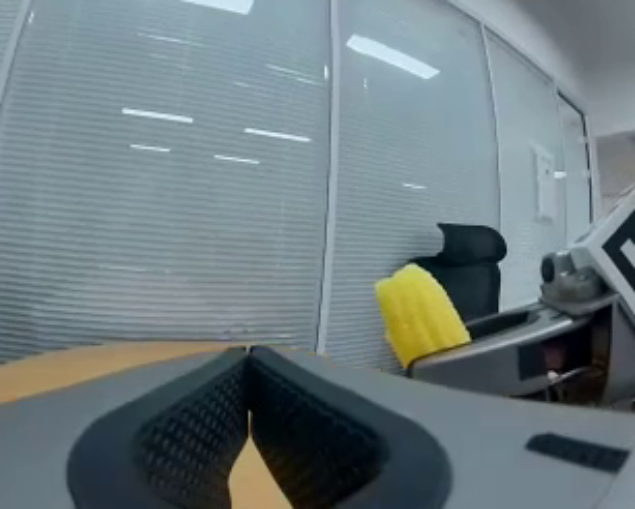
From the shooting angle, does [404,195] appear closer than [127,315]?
No

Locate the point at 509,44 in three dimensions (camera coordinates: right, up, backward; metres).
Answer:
(1.322, 1.277, -1.661)

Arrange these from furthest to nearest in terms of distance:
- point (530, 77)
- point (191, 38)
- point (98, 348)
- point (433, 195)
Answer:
point (530, 77), point (433, 195), point (191, 38), point (98, 348)

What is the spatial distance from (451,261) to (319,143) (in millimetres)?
657

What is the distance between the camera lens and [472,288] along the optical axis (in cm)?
129.1

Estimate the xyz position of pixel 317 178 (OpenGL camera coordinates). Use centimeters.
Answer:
(0.4, 24.9, -102.1)

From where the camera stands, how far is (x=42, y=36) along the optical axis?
531mm

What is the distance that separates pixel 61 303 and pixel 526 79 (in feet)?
8.899

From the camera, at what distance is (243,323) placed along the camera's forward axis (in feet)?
3.100

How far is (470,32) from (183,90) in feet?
5.336

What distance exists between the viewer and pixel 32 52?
52.7cm

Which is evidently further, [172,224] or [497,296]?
[497,296]

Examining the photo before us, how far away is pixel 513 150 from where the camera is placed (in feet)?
5.439

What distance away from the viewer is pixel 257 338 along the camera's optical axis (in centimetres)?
97.3

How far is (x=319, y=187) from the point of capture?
102.8 cm

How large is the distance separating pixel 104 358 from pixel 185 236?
390mm

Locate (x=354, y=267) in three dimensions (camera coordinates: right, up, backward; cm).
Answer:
(13.1, -4.8, -112.5)

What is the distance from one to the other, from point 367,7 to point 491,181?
1033 millimetres

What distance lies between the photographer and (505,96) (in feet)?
5.304

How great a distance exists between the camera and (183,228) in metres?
0.824

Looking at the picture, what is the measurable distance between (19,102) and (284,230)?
34.90 inches

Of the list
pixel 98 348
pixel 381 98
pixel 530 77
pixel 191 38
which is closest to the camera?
pixel 98 348

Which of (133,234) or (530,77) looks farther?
(530,77)
